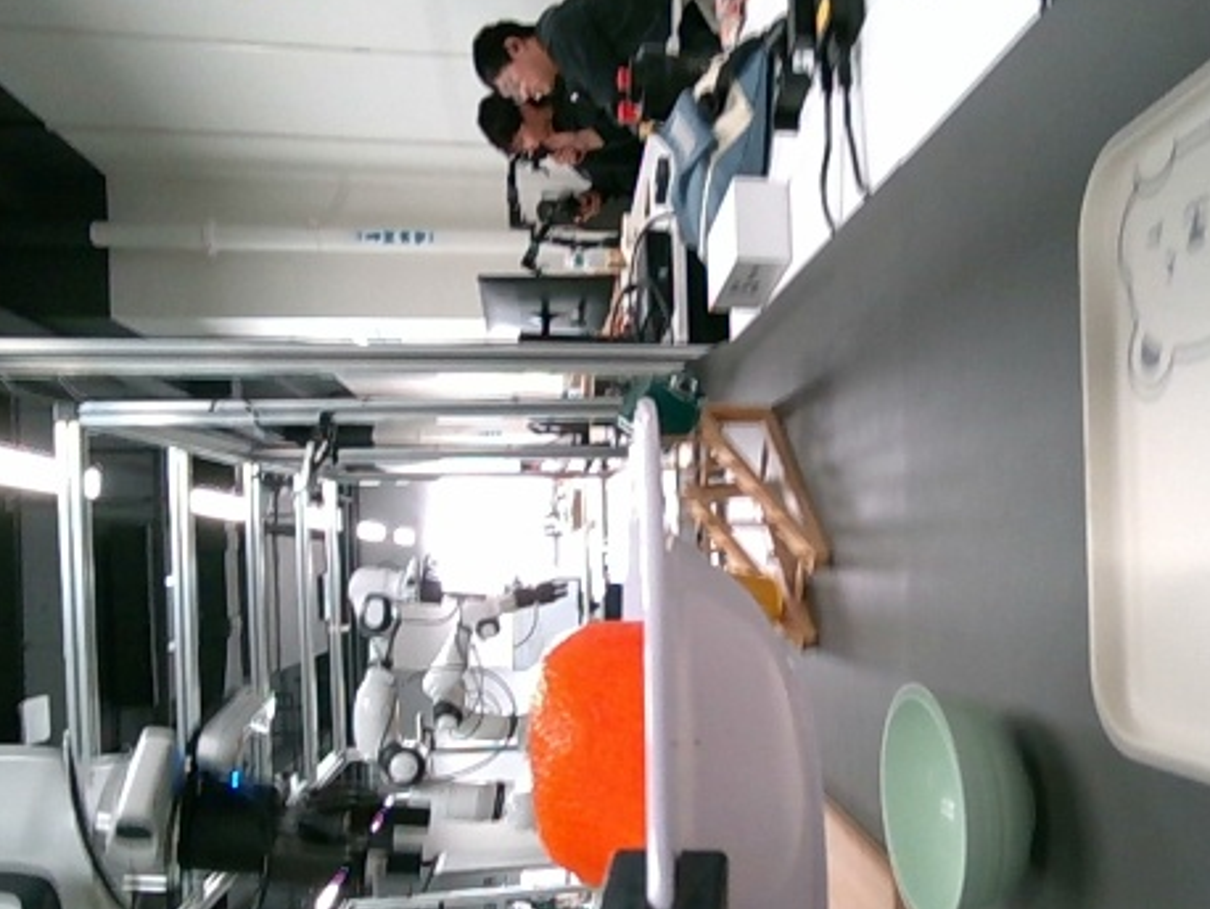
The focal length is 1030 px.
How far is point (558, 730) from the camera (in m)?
0.229
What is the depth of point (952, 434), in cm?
66.9
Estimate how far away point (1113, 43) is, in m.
0.468
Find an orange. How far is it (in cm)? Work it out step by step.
Position in the image: (590, 754)
Endpoints: (583, 625), (588, 884)
Size in pixels = √((588 − 583)² + (884 − 625)²) = 259 px
Actual size ≈ 5.9 cm
Distance from the camera = focal length × actual size ÷ size in pixels = 1030 × 5.9 ÷ 259 = 23.5 cm
